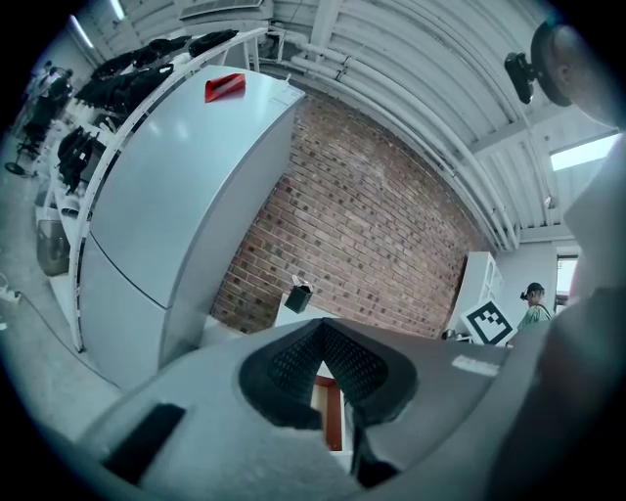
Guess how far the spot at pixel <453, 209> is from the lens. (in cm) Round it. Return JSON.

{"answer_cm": 137}

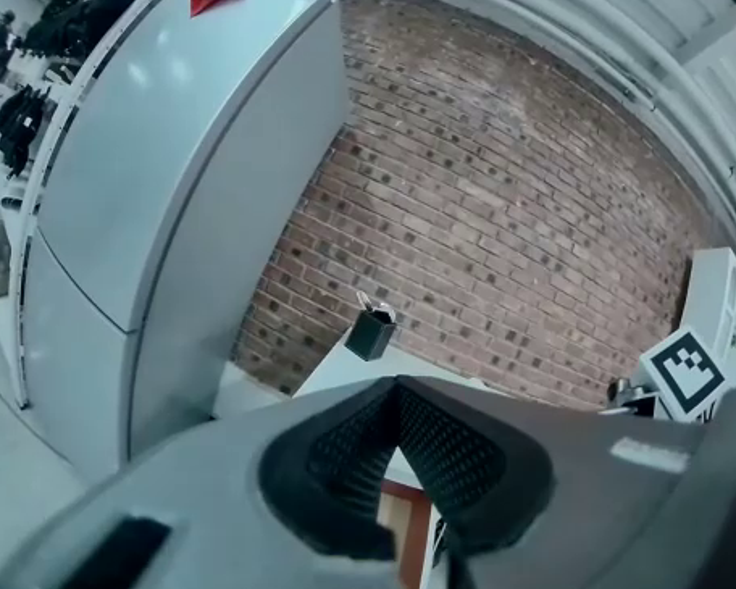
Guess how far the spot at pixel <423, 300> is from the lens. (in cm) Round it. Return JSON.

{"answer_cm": 92}

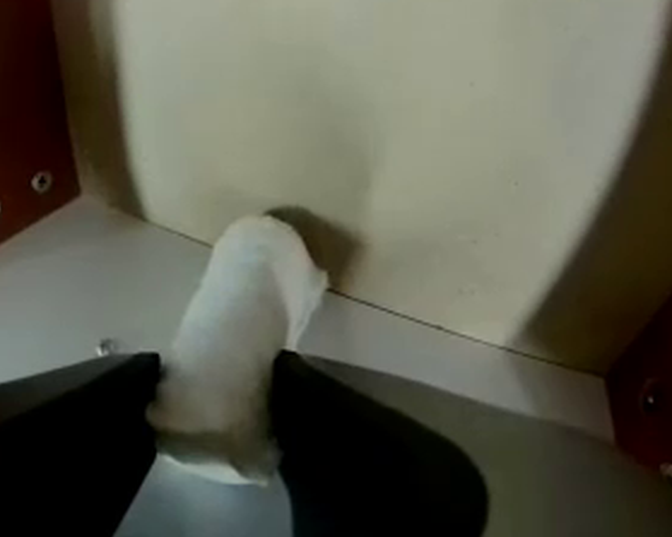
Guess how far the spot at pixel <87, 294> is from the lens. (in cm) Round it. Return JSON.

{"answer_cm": 13}

